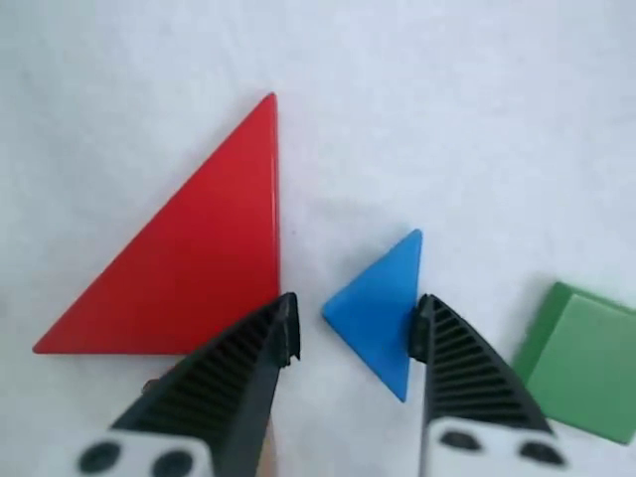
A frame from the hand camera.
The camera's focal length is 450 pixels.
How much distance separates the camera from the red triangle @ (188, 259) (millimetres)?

about 128 millimetres

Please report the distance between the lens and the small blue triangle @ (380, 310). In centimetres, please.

about 12.5 centimetres

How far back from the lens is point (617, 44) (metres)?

about 0.113 metres

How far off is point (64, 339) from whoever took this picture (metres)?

about 0.135 metres

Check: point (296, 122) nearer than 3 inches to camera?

nope

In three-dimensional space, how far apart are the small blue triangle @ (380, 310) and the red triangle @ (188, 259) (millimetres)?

about 56 millimetres

